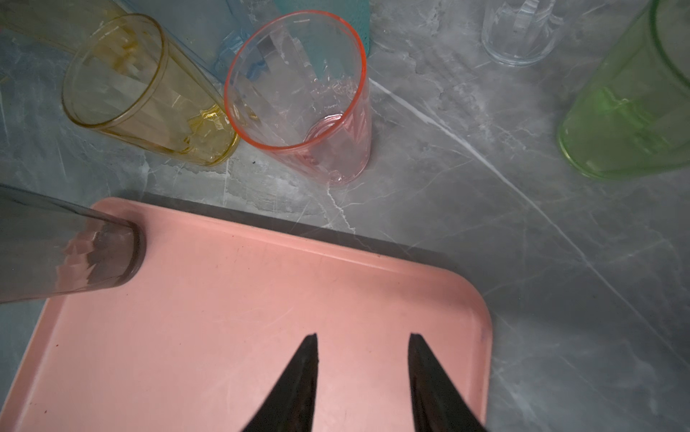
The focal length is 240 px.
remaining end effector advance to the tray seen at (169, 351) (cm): 7.2
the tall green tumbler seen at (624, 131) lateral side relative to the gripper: right
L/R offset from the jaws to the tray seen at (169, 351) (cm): 16.0 left
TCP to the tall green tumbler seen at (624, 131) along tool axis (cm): 7.0
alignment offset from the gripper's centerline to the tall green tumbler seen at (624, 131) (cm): 14.3 right and 6.4 up
